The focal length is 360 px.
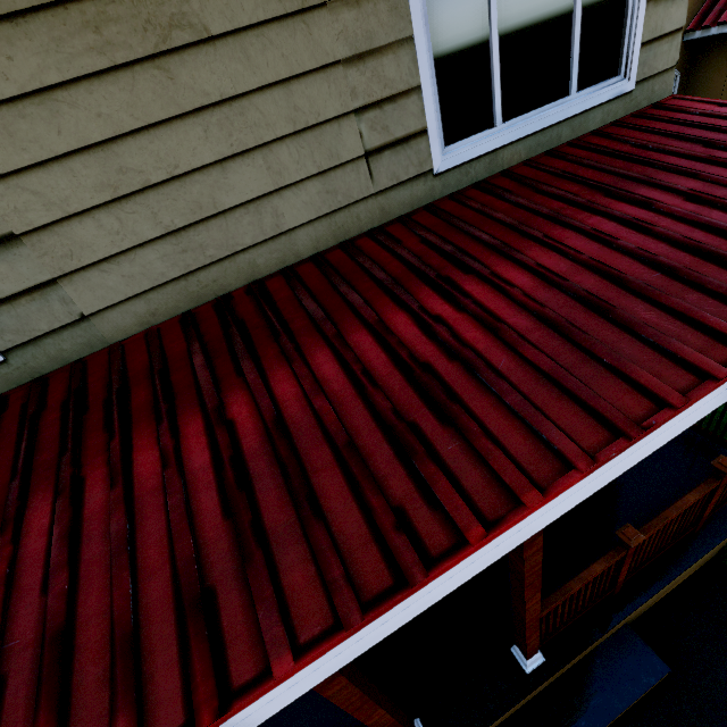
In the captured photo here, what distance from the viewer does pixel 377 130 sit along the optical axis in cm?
238

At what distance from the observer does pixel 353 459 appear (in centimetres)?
147

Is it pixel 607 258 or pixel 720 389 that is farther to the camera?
pixel 607 258

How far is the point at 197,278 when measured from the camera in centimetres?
235

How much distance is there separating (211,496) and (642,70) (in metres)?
4.43

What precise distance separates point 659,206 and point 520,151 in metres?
1.14

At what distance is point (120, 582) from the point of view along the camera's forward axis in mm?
1323

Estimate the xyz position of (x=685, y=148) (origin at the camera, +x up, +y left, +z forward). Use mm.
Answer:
(1552, -2322, 2621)

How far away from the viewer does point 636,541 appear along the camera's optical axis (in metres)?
2.82

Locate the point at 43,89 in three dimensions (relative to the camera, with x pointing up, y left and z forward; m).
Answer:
(1.29, 1.50, 1.70)

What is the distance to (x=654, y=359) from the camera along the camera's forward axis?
5.08 feet

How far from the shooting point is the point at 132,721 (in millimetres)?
1056

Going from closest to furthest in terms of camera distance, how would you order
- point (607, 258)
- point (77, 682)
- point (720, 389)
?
point (77, 682), point (720, 389), point (607, 258)

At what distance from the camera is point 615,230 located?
216 centimetres

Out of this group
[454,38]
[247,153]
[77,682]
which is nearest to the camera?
[77,682]

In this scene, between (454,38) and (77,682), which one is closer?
(77,682)

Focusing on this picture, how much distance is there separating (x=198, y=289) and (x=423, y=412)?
67.3 inches

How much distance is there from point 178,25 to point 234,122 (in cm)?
44

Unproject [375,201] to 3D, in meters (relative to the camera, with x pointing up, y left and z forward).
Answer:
(1.16, -0.09, 2.60)

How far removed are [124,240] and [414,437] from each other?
1.97 meters

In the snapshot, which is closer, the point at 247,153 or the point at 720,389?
the point at 720,389

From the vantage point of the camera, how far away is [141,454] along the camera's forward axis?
1.71 metres

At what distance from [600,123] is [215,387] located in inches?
146
